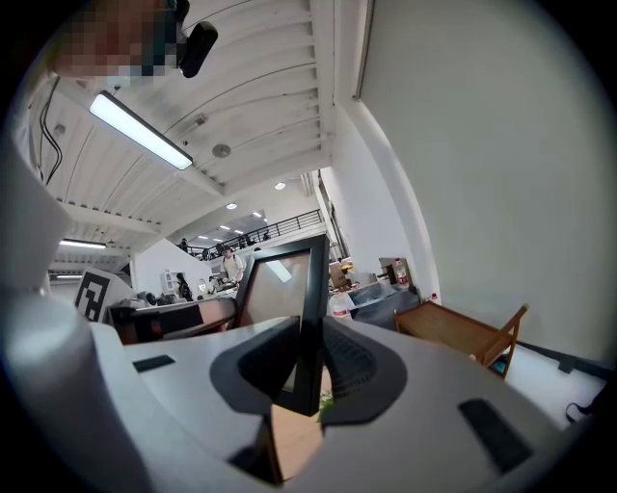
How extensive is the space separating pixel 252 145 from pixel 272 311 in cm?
233.1

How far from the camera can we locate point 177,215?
7.856 ft

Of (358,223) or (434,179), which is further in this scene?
(358,223)

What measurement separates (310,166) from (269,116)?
103.3 centimetres

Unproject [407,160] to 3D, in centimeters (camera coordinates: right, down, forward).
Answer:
(70.6, -63.7, 87.4)

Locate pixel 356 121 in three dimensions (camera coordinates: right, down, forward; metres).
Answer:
(0.402, -1.132, 1.057)

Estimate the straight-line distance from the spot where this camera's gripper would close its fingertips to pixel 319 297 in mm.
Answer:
19

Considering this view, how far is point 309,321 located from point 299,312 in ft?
0.043

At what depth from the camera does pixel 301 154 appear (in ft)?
7.420

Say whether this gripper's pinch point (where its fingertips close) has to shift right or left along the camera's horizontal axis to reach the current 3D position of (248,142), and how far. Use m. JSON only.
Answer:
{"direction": "left", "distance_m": 0.859}

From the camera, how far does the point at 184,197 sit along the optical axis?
217.3 cm

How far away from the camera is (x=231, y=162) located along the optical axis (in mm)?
1894

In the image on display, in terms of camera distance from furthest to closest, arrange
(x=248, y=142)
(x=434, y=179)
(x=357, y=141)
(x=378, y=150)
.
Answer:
(x=248, y=142), (x=357, y=141), (x=378, y=150), (x=434, y=179)

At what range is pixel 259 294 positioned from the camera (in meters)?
0.135

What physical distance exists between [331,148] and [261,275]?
2.479 m

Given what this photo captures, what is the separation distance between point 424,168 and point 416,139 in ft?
0.648

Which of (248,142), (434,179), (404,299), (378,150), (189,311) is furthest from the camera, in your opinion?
(248,142)

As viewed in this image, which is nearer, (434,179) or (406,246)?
(434,179)

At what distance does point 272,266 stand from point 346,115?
1.642m

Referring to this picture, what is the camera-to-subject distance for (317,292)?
0.117 metres

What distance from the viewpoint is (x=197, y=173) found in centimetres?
169.1

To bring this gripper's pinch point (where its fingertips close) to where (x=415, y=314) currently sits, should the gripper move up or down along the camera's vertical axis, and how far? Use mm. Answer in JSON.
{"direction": "down", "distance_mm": 399}

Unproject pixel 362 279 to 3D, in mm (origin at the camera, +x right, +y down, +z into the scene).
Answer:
(796, 535, 2219)

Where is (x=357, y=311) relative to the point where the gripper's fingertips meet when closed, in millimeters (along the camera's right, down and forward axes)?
(318, 397, 823)

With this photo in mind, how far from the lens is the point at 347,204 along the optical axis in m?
2.325

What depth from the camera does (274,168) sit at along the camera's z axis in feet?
7.467

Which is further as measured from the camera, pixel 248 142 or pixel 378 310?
pixel 248 142
